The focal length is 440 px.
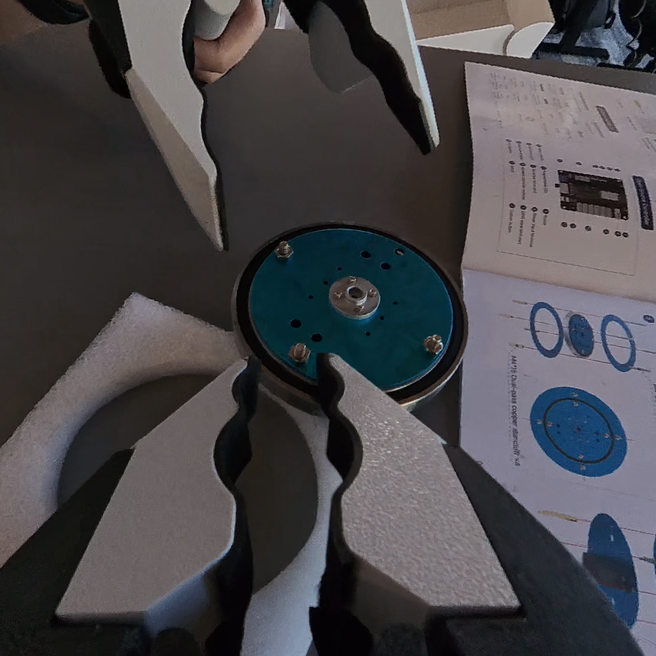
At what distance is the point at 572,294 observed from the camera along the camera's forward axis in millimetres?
233

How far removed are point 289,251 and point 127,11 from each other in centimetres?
9.3

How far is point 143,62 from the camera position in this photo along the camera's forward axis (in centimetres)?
16.2

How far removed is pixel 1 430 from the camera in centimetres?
15.2

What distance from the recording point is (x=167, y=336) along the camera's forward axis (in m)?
0.17

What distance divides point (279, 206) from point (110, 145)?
0.343 ft

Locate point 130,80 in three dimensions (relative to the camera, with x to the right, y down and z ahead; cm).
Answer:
(-7.0, -8.3, 16.2)

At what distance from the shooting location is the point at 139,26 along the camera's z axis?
6.39 inches

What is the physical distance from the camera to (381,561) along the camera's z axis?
0.216 ft

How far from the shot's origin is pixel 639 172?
0.28m

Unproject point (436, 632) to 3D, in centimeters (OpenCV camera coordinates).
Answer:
(1.5, 4.4, 5.8)

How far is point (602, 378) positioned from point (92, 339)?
0.22 metres

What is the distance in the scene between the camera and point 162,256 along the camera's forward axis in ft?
0.70

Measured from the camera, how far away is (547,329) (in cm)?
21.6

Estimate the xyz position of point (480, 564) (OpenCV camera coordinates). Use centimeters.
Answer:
(2.4, 3.8, 6.6)
